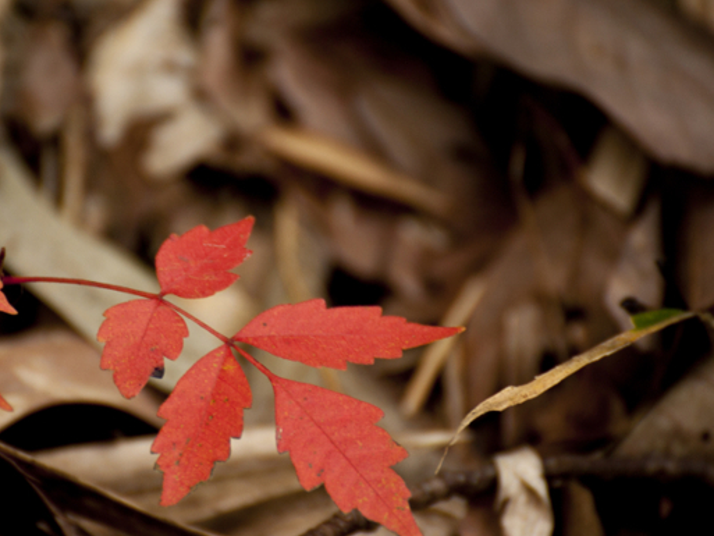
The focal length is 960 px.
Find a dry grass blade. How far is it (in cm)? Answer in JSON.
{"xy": [560, 372], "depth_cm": 15.6}
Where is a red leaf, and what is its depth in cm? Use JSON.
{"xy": [337, 334], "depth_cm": 15.3}
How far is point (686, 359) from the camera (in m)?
0.21
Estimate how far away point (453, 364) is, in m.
0.26
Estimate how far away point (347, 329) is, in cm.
15.3
